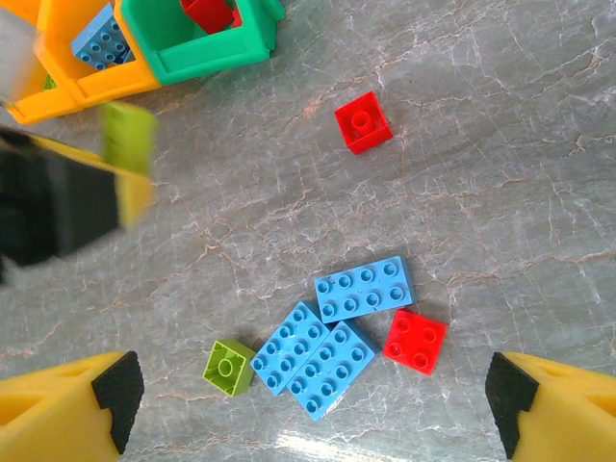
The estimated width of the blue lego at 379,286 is 3.1cm.
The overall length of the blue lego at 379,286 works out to 6.6cm.
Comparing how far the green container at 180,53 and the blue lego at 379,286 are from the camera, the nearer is the blue lego.
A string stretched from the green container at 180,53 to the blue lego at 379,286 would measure 26.5cm.
